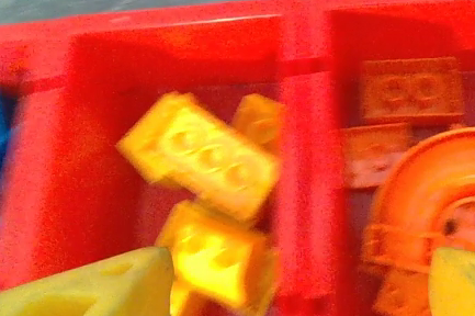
Operator: Which direction, right or left, takes the gripper closer to the yellow legos seen at (x=203, y=156)?
Robot: Left
Operator: Would a person carrying the yellow legos seen at (x=203, y=156) over to the curved orange arch seen at (x=455, y=189) have to move it toward the right or the left side of the photo?
Robot: Right
Operator: Is a 8 inches forward movement of the gripper going to overshoot the yellow legos seen at (x=203, y=156) with the fingertips?
Robot: Yes
